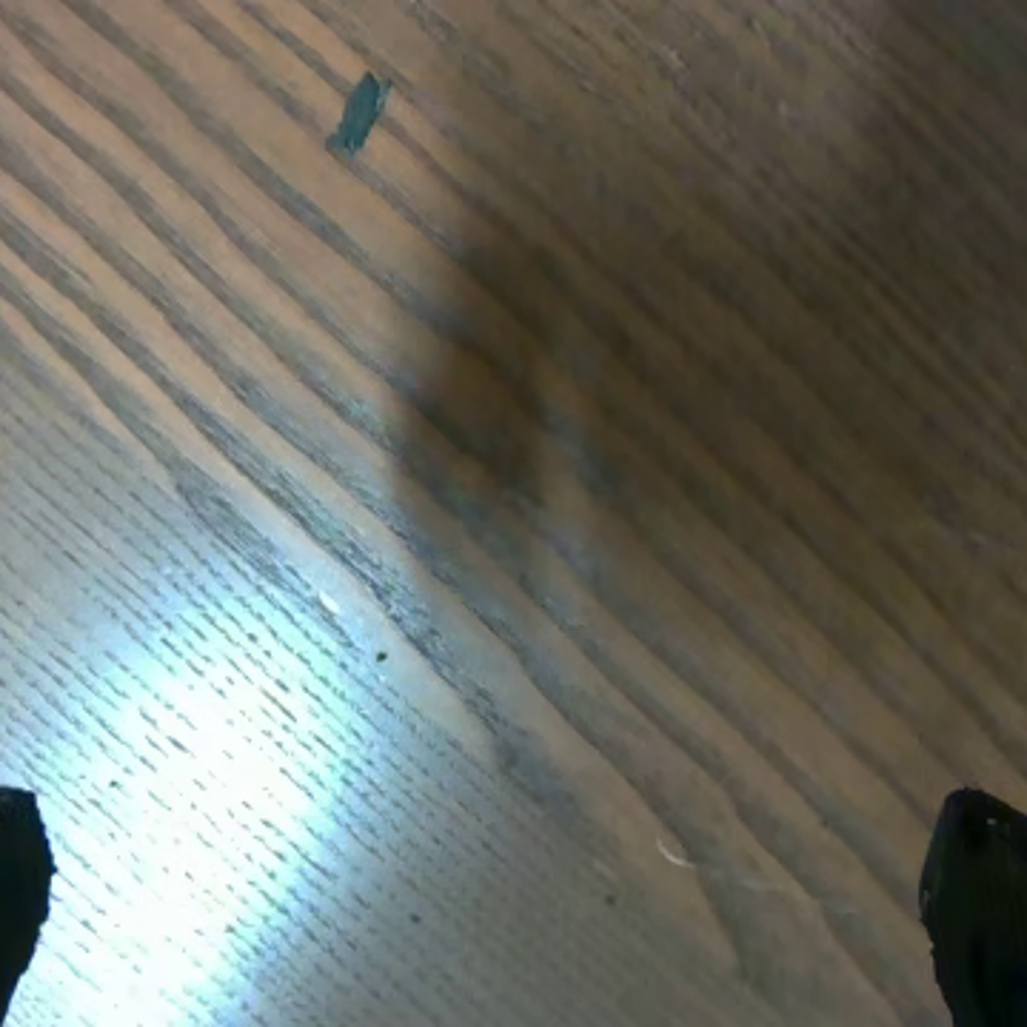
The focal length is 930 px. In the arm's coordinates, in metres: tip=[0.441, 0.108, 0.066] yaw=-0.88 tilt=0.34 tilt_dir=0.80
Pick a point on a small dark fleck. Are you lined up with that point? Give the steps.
Small dark fleck: at (369, 95)
Going straight down, the gripper lands at: (479, 642)
Error right in the picture ~ -0.020 m
Error up in the picture ~ 0.100 m
Picture right, in the arm's axes = (cos(yaw), sin(yaw)) = (cos(-0.88), sin(-0.88)) = (0.637, -0.771)
Picture up, in the arm's axes = (-sin(yaw), cos(yaw)) = (0.771, 0.637)
Move = error right * picture right + error up * picture up = -0.020 * (0.637, -0.771) + 0.100 * (0.771, 0.637) = (0.064, 0.079) m
Goal = tip + move = (0.441, 0.108) + (0.064, 0.079) = (0.505, 0.187) m
Distance to move = sqrt(0.064**2 + 0.079**2) = 0.102 m
Lined up (within 0.02 m)? 0.102 >= 0.02, so no
